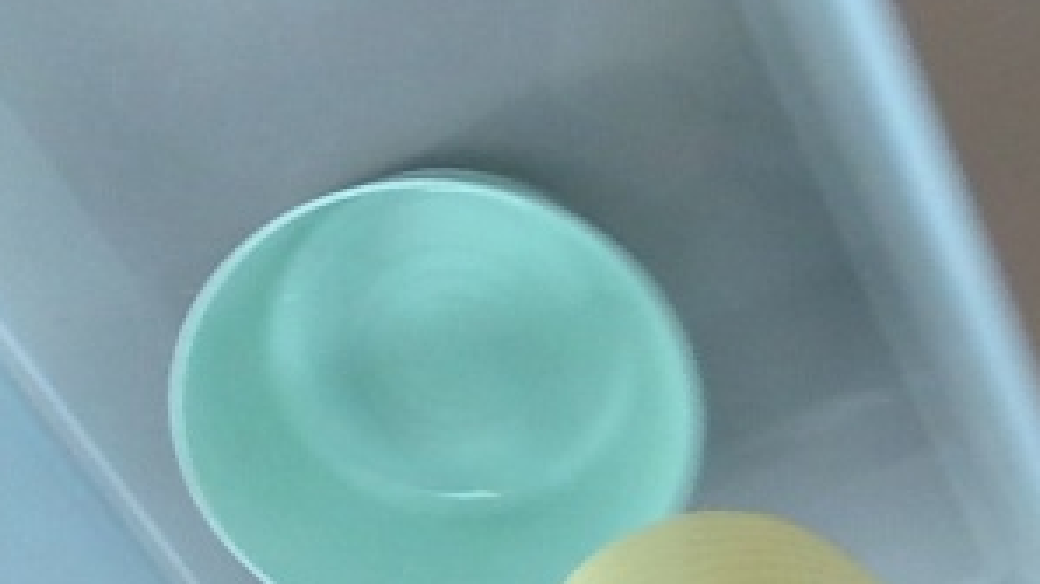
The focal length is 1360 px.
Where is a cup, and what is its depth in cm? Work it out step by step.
Position in the image: (435, 393)
Opposite edges: (234, 555), (617, 250)
Size in pixels = sqrt((617 - 234)^2 + (555 - 250)^2) = 490 px
Actual size ≈ 12.2 cm
Distance from the camera = focal length * actual size / size in pixels = 1360 * 12.2 / 490 = 33.9 cm
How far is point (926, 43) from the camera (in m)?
0.316
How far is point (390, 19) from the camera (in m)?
0.313
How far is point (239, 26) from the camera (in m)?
0.314
